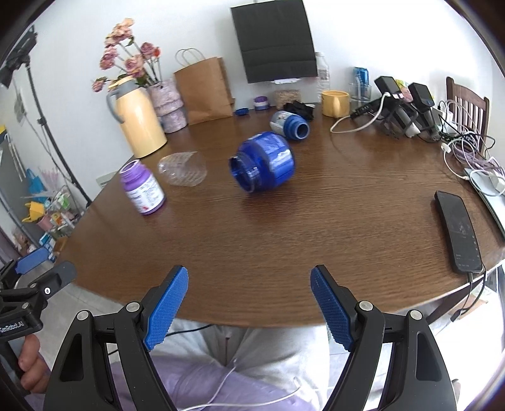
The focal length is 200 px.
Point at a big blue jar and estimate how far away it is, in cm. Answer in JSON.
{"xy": [264, 165], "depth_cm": 26.7}
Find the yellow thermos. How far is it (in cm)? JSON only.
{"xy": [137, 121], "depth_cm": 52.4}
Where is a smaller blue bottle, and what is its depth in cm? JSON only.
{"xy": [289, 124], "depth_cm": 39.7}
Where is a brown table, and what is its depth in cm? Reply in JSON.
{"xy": [284, 240], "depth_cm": 24.5}
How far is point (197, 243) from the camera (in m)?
0.270
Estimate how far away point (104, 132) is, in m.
0.836
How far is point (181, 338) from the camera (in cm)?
29.1
